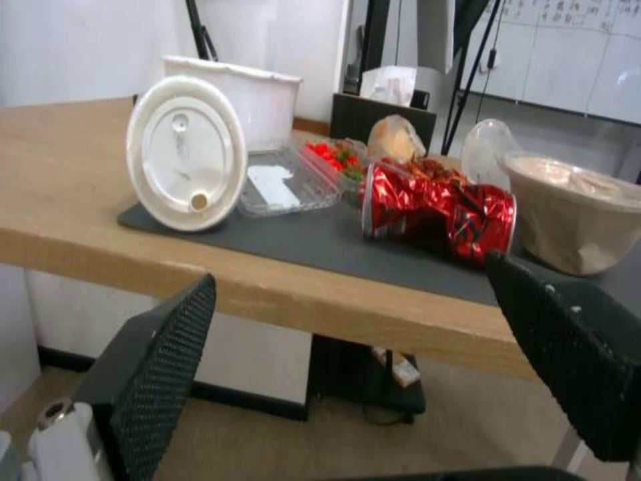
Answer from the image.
What's the distance to the spot at pixel <234, 280> from the camera position? [cm]
=> 21.1 centimeters
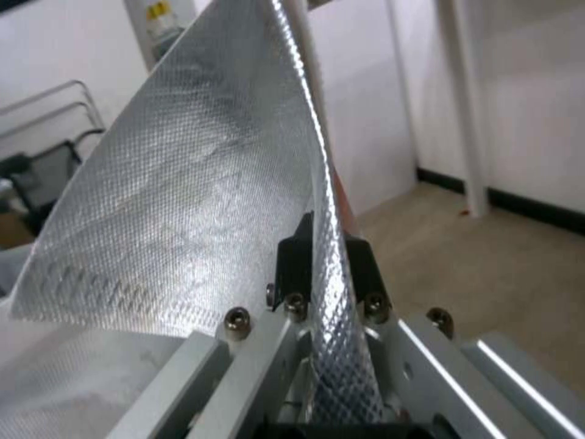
What's the distance to the spot at pixel <347, 138> from the camera position? [cm]
=> 134.4 centimeters
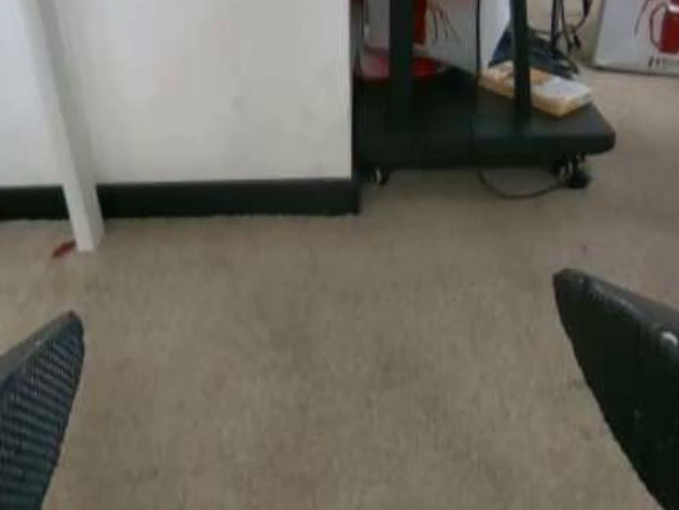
What's the distance to the spot at pixel <150, 177> from the camera position? [cm]
=> 92.2 centimeters
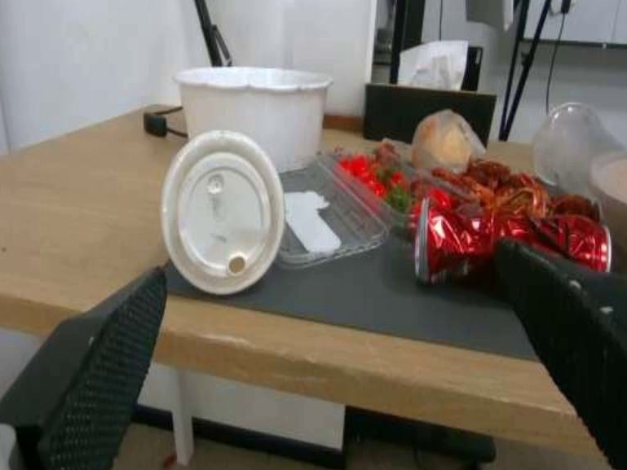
What's the distance to the spot at pixel <432, 454> from the camera position? [cm]
=> 116.3 centimeters
